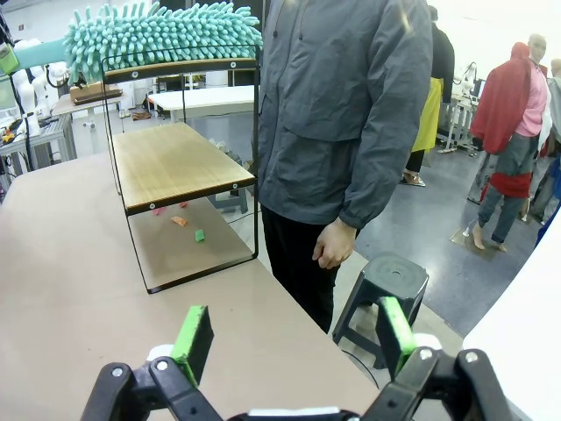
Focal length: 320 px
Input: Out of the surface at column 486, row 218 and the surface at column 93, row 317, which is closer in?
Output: the surface at column 93, row 317
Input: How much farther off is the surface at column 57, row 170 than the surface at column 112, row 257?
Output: about 34.6 cm
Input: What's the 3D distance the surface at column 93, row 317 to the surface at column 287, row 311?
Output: about 31.1 cm
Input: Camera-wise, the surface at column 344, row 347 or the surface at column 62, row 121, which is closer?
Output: the surface at column 344, row 347
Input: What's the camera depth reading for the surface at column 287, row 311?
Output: about 47.4 cm
